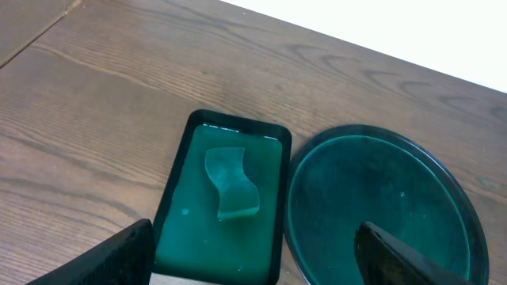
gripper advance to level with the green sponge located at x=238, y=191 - 27 cm
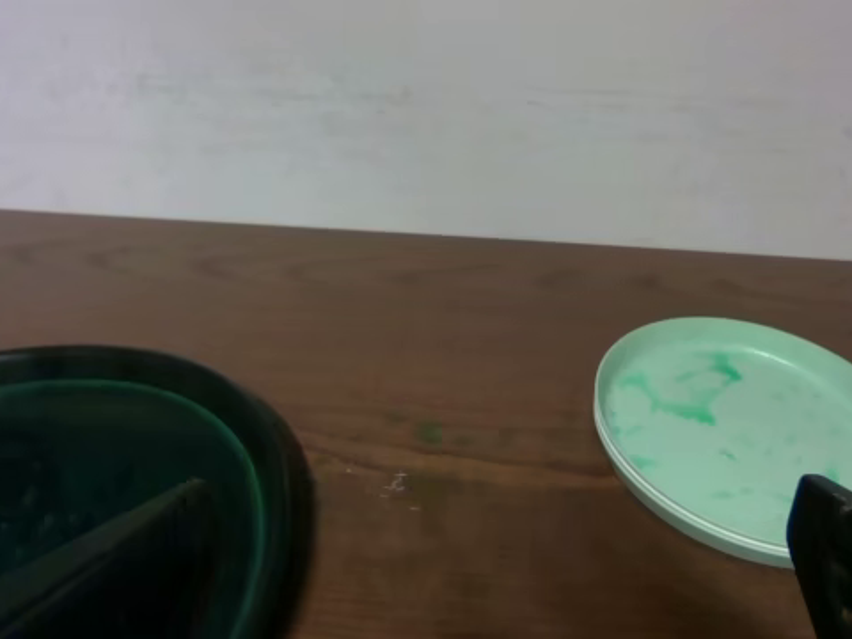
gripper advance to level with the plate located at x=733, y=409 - 24 cm
